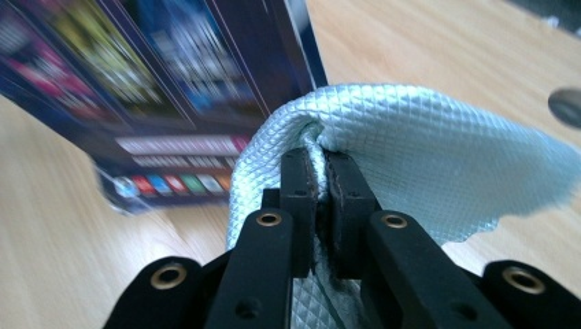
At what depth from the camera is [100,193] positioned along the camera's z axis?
0.900 ft

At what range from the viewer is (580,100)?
285 millimetres

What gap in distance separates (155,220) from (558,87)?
1.323 ft

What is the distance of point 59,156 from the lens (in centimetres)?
29.6

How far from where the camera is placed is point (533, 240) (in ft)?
0.753

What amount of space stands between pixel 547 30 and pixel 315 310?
0.413m

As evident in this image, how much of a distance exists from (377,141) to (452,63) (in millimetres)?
274

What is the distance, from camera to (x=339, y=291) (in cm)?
8.5

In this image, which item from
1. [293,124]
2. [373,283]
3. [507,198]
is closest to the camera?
[373,283]

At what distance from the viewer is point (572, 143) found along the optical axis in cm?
26.4

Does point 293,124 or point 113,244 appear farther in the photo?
point 113,244

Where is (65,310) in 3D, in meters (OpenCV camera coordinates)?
(-0.175, 0.113, 0.231)

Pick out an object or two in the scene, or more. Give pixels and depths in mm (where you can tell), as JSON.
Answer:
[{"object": "cloth", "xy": [411, 150], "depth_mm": 103}, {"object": "book cover", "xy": [170, 88]}]

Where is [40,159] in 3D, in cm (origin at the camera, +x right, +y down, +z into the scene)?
(-24.9, -0.6, 29.6)

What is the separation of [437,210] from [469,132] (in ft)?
0.156

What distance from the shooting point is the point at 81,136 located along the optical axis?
0.583 ft

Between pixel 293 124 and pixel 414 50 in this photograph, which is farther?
pixel 414 50

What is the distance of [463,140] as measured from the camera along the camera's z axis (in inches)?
3.93
